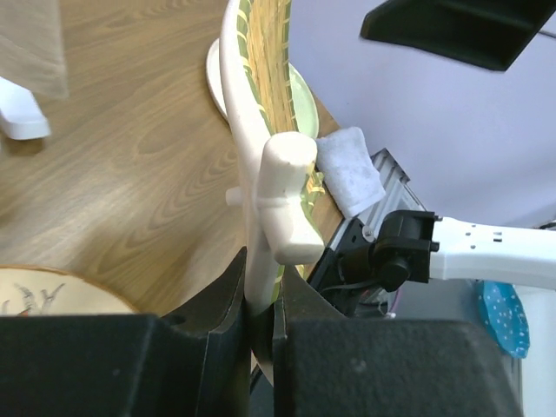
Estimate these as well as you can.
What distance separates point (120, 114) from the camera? 37.3 centimetres
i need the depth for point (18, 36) 16.1 centimetres
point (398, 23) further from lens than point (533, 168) nope
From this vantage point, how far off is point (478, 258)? 36.5 centimetres
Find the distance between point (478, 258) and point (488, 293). 50.2 centimetres
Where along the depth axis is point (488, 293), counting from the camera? 77.0 centimetres
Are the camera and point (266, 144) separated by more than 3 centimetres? yep
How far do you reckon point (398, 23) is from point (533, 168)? 60.5 centimetres
